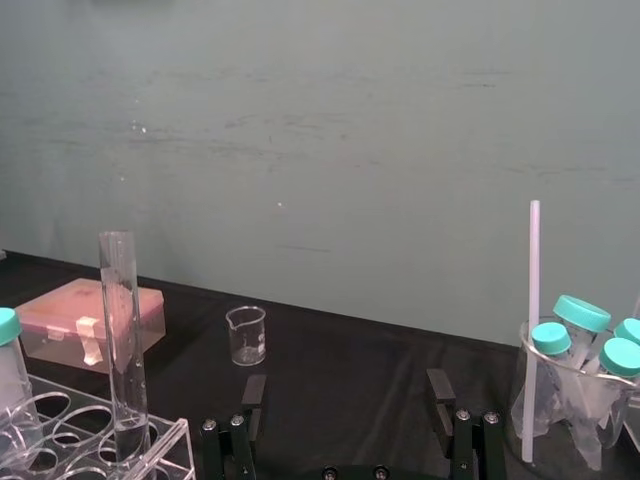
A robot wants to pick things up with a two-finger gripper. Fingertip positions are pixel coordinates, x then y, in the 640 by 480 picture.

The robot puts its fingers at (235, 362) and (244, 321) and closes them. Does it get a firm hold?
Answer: Yes

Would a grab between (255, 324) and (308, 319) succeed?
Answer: No

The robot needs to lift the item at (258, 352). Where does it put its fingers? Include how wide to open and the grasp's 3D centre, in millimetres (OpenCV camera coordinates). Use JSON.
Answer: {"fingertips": [[218, 343], [276, 336]], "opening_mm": 60, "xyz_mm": [-79, 97, 408]}

